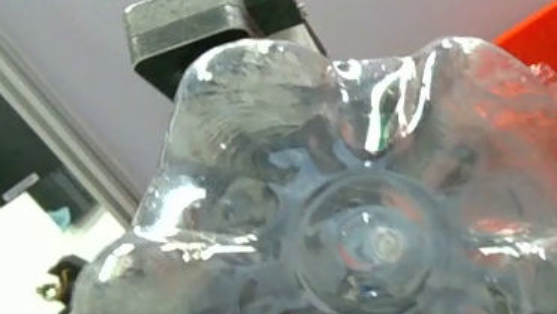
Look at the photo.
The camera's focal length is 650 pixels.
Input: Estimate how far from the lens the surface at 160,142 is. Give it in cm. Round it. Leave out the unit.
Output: 83
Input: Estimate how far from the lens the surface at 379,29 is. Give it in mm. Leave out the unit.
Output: 722
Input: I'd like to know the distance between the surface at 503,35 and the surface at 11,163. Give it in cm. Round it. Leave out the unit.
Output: 69
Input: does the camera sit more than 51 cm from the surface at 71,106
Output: yes
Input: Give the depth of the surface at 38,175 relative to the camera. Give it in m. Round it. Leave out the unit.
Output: 1.00
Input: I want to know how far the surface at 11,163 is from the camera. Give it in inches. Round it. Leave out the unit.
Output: 39
